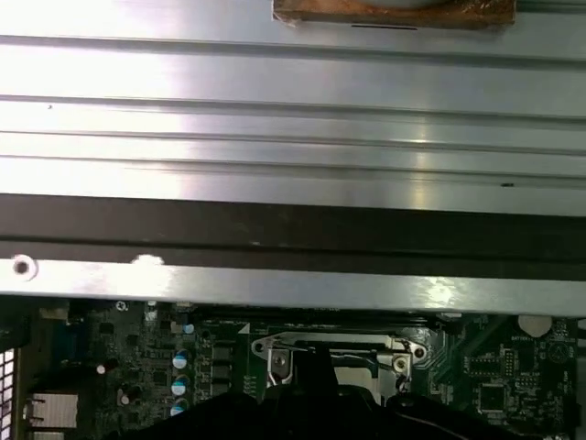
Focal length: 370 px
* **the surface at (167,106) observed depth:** 24.1cm
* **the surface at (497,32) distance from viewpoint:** 24.3cm
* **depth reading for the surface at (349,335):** 21.2cm
